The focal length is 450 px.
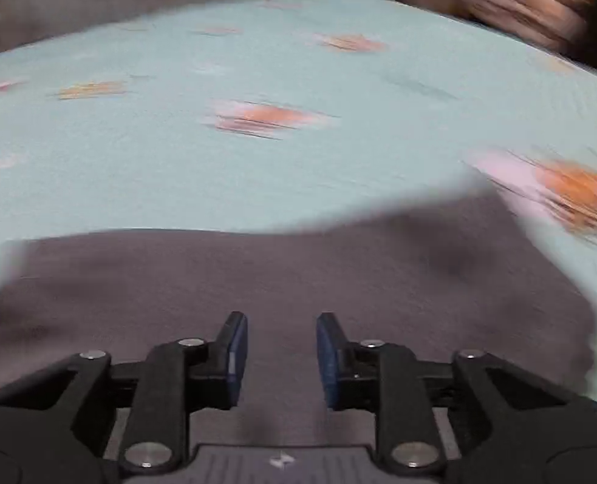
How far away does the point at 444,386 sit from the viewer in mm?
87

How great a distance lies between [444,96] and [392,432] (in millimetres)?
489

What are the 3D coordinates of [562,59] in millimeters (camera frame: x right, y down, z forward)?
(424, -283, 589)

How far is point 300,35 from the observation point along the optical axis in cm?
78.9

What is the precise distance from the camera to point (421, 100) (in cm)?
48.0

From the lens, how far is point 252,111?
49.0cm

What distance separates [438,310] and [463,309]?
0.039ft

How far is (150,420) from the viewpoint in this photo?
6.7cm

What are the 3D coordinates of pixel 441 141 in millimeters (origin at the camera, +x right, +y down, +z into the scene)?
(131, -91, 393)

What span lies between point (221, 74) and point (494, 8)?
121.8 centimetres

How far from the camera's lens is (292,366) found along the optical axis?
0.17m

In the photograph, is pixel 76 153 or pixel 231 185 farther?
pixel 76 153

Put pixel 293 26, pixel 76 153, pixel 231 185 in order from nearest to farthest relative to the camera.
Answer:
1. pixel 231 185
2. pixel 76 153
3. pixel 293 26

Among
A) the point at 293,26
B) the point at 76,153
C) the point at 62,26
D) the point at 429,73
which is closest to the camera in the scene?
the point at 76,153

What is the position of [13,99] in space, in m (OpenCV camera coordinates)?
(-0.516, -0.253, 0.673)

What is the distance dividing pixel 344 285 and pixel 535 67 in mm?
551

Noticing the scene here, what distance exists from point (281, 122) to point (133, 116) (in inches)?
7.68

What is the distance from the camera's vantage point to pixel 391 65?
23.36 inches

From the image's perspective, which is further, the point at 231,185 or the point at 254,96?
the point at 254,96

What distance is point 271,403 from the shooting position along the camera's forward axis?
16.1cm

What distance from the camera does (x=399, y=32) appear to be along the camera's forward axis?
29.98 inches

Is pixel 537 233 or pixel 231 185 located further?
pixel 231 185

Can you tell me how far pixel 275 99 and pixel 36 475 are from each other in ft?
1.66
